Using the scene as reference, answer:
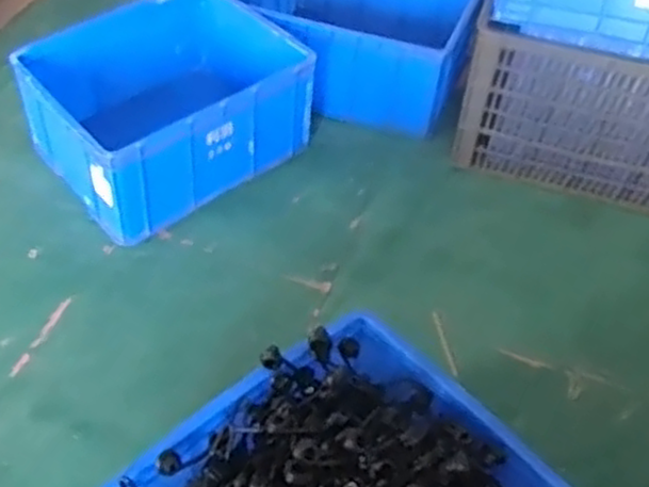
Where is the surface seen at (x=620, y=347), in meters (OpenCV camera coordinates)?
(0.577, 0.197, 1.643)

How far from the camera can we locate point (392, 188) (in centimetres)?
193.7

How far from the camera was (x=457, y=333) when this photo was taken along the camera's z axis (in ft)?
5.472

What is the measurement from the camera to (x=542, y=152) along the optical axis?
188.6cm

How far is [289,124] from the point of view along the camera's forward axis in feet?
6.149

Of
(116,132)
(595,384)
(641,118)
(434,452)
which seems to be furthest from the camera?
(116,132)

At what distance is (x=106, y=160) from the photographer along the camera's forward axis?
1.492m

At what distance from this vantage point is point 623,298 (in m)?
1.742

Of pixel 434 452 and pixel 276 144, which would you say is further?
pixel 276 144

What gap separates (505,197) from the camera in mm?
1949

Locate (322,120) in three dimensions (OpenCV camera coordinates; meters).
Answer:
(-0.011, -0.335, 2.054)

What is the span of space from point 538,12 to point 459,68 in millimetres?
366

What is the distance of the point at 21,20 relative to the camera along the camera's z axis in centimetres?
216.1

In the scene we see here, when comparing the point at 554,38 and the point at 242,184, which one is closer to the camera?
the point at 554,38

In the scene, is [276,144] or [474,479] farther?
[276,144]

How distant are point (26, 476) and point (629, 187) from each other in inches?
57.05

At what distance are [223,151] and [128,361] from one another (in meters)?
0.545

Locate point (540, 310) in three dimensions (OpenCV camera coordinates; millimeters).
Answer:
(446, 132, 1713)

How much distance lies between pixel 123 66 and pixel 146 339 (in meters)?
0.786

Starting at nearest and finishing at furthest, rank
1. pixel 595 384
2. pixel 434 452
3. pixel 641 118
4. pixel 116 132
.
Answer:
pixel 434 452, pixel 595 384, pixel 641 118, pixel 116 132

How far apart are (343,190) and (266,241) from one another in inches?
10.66

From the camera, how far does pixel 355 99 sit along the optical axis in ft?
6.736

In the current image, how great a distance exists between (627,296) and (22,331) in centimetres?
128.0
